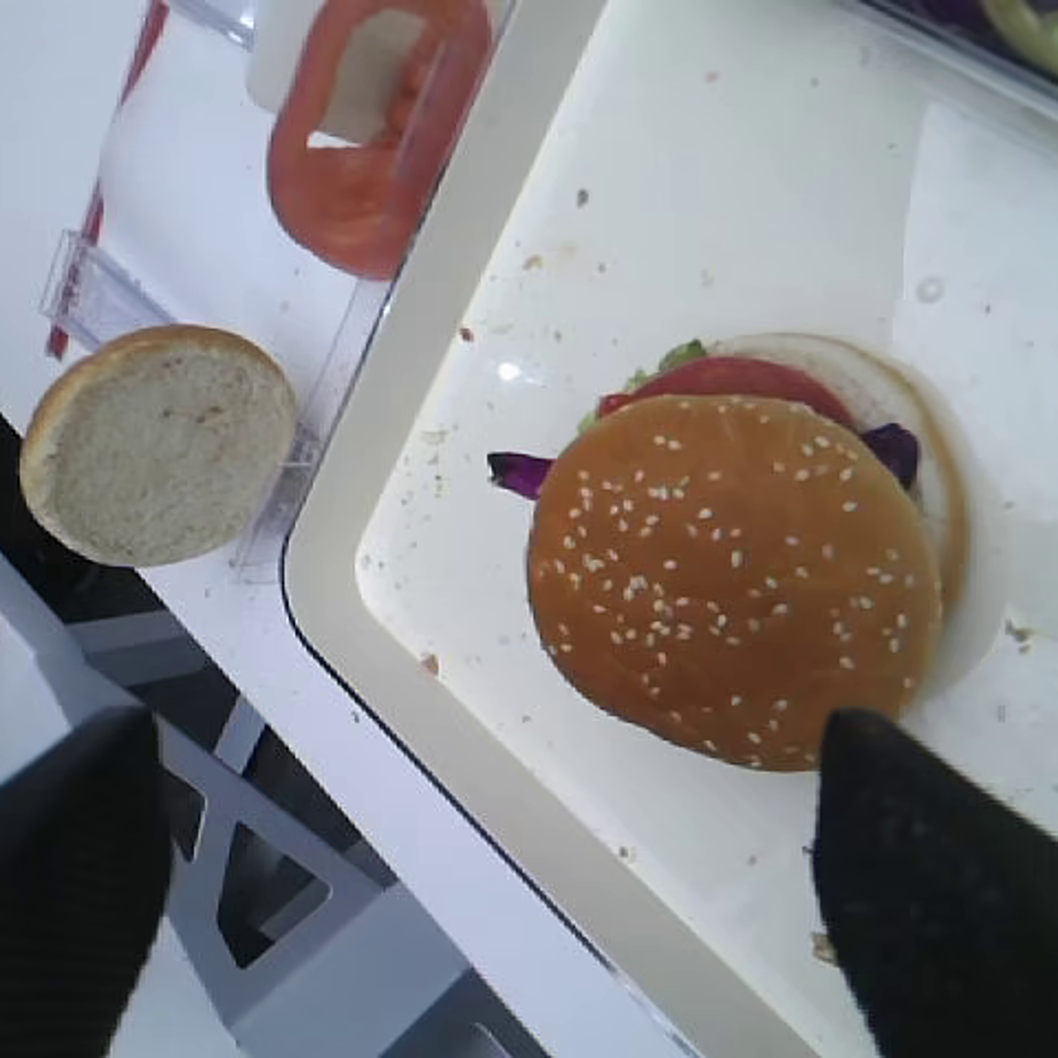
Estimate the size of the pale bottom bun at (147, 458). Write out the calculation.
Real size ≈ 8.5 cm
Edge pixels: (84, 554), (230, 334)
Size in the image = √((230 - 84)² + (554 - 334)²) = 264 px
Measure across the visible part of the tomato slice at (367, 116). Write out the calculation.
Real size ≈ 4.4 cm
Edge pixels: (294, 86), (449, 150)
Size in the image = √((449 - 294)² + (150 - 86)²) = 168 px
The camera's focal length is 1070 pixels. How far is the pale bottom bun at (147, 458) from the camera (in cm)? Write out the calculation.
Depth = focal length × real size / size in the image = 1070 × 8.5 / 264 = 34.5 cm
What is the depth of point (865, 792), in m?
0.106
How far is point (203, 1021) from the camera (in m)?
0.521
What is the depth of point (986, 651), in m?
0.242
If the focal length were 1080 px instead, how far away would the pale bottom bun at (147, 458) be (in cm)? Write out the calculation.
Depth = focal length × real size / size in the image = 1080 × 8.5 / 264 = 34.8 cm
